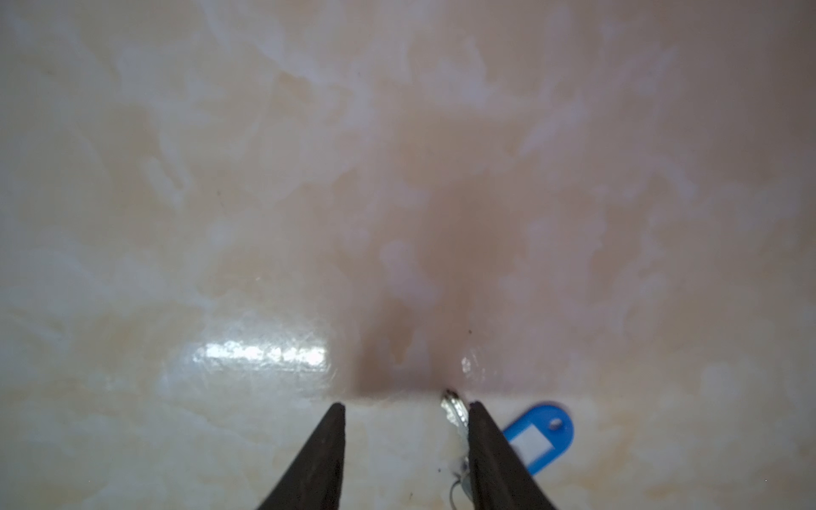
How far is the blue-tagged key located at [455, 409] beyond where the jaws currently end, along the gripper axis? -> 12 mm.
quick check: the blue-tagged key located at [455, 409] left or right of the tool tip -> Right.
